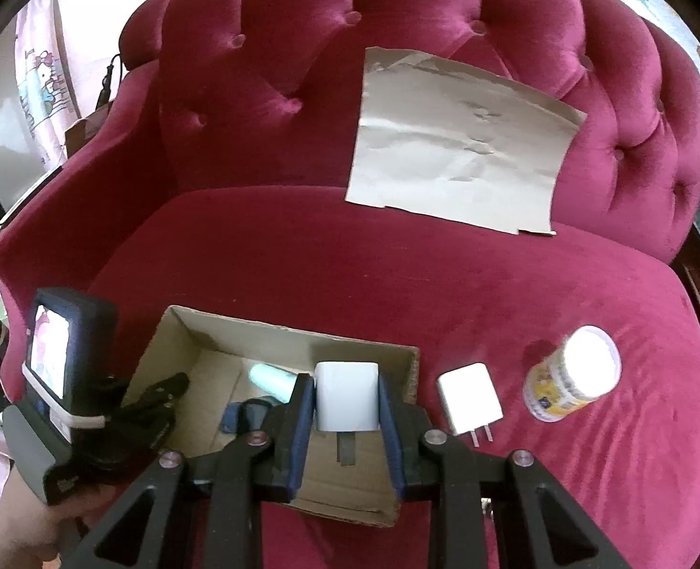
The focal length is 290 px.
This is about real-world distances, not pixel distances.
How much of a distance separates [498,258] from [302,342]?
0.826 ft

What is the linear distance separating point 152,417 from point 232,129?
44.9 centimetres

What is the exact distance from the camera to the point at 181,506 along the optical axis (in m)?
0.048

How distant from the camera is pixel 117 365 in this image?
248 mm

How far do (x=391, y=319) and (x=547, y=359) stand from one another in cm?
15.0

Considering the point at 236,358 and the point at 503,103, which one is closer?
the point at 236,358

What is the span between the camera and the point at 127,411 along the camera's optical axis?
14.3 centimetres

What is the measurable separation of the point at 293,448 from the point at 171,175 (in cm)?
60.7

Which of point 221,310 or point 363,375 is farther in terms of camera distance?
point 221,310

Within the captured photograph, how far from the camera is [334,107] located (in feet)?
1.203

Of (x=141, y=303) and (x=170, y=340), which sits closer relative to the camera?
(x=170, y=340)

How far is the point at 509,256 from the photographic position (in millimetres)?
321

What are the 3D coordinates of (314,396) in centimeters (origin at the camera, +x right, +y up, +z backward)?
(-1.4, -4.4, -11.0)

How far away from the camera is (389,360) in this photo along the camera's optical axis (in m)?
0.201

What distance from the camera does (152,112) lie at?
1.297ft

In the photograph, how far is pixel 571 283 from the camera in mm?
289

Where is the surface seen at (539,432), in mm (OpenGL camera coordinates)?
(168, -126, -194)

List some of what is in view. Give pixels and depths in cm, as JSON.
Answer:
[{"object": "white lid", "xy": [573, 374], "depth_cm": 15.6}, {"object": "white cube-shaped adapter", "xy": [346, 394], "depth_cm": 11.0}, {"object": "white plug charger", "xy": [470, 404], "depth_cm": 19.9}]
